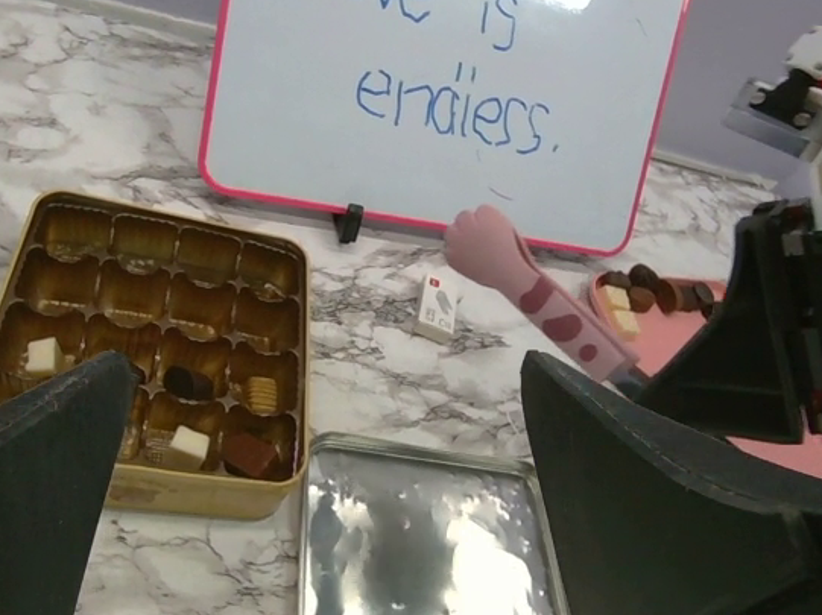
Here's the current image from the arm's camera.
<question>If the silver tray at 427,555 stays put, which way does the gold tin at 177,290 go to reach it, right or left?</question>
<answer>Right</answer>
<question>Which is it in the photo: is the silver tray at 427,555 up or down from the gold tin at 177,290?</question>
<answer>Down</answer>
